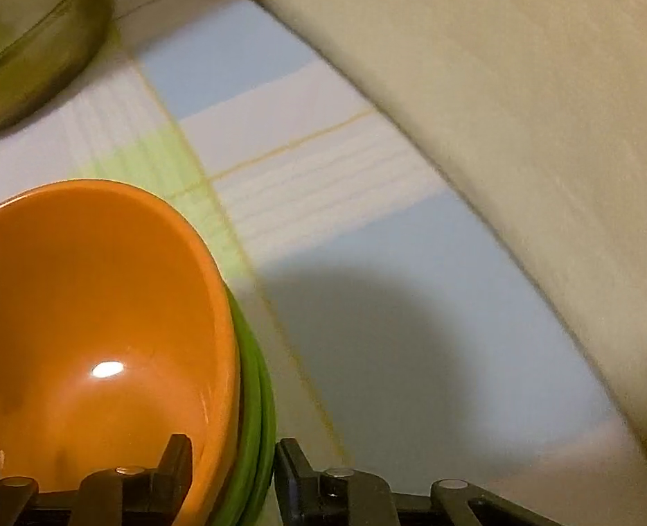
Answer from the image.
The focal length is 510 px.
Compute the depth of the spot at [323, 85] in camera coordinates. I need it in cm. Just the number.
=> 34.4
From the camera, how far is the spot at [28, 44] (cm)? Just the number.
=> 34.2
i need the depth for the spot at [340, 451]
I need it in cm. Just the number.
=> 21.4
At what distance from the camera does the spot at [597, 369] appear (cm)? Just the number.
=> 21.7
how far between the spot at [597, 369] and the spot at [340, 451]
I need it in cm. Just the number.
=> 12.8
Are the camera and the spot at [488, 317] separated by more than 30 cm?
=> no
